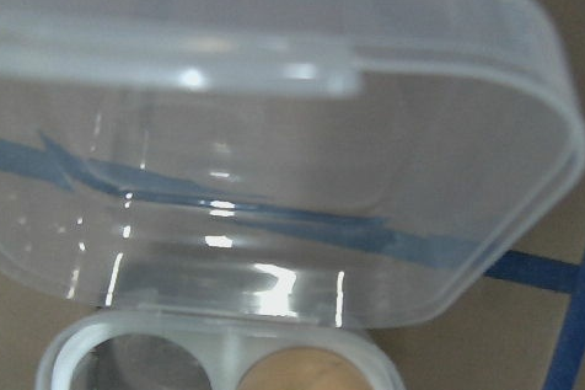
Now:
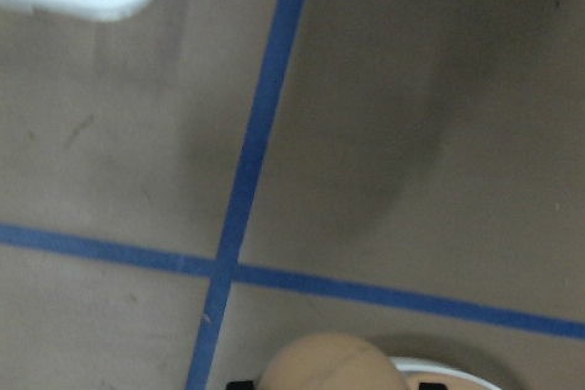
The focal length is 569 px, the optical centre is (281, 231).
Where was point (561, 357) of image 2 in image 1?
out of view
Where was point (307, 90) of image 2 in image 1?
out of view
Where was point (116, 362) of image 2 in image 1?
out of view
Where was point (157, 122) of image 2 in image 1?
out of view
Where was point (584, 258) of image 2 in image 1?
out of view
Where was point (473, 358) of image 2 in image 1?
out of view
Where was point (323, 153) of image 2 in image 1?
out of view
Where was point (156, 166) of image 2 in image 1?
out of view
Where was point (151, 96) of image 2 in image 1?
out of view
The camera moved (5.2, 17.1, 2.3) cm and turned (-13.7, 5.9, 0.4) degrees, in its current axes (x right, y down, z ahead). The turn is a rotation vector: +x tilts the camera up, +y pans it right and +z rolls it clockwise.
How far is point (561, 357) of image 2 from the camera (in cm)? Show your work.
Same point in image 1: out of view, so can't triangulate
Depth by eye ≈ 28.9 cm
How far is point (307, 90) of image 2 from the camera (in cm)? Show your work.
Same point in image 1: out of view, so can't triangulate
Depth by eye ≈ 22.7 cm
